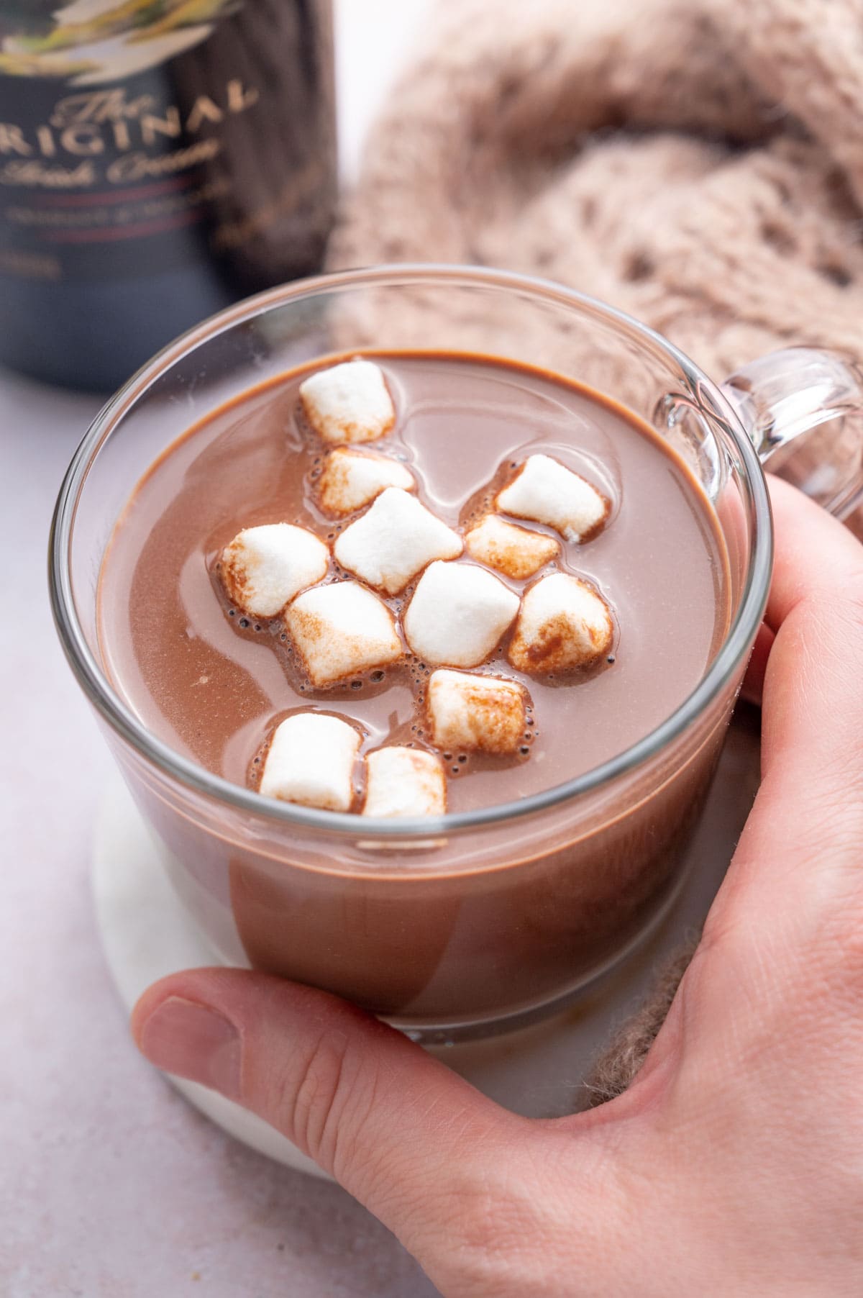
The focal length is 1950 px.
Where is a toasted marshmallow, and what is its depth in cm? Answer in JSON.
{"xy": [395, 542], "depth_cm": 26.5}
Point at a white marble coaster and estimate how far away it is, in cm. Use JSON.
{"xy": [487, 1062], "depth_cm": 28.6}
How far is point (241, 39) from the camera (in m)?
0.307
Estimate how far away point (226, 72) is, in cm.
31.0
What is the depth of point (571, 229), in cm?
35.8
